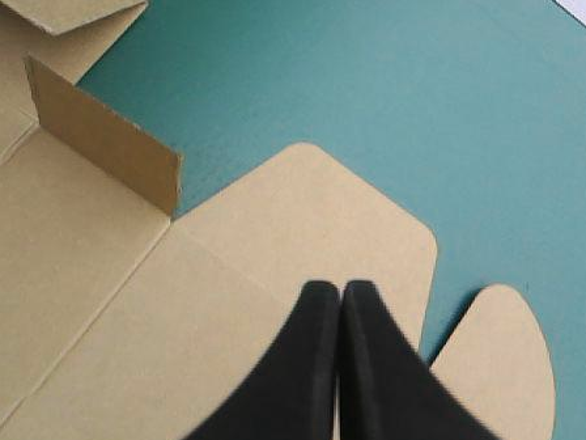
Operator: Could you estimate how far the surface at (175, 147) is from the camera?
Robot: 41.0 centimetres or so.
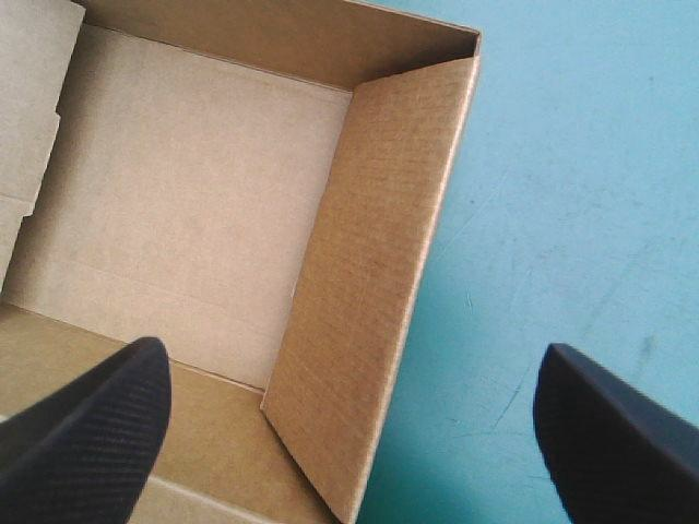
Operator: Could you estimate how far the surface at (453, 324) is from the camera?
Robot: 29.9 centimetres or so.
